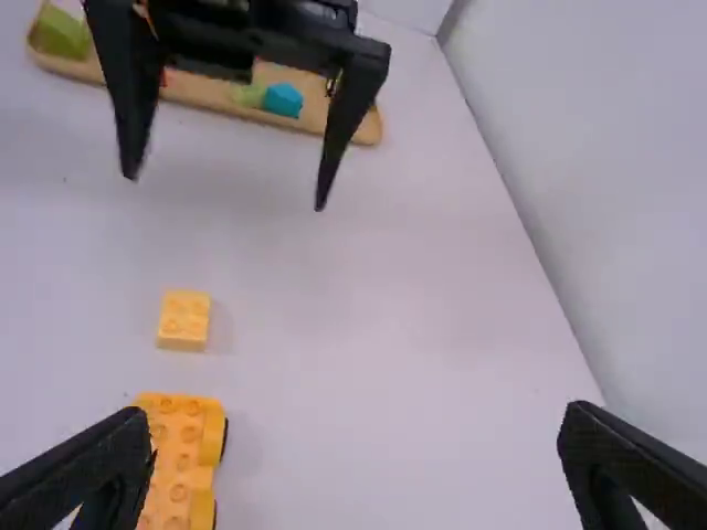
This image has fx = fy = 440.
1. How much distance separates the camera from the teal block at (283, 102)? [mm] Tell me briefly.
Somewhere near 473 millimetres.
2. I want to know how far the spot at pixel (21, 155) is from the camera. [mm] Tell me briefly.
Roughly 342 millimetres.
3. Depth of the spot at pixel (182, 57) from the viewer? [mm] Tell me briefly.
237 millimetres, roughly.
4. Depth of the spot at pixel (201, 177) minus depth of the spot at pixel (628, 501)? [mm] Answer in a sentence.
Depth difference is 321 millimetres.
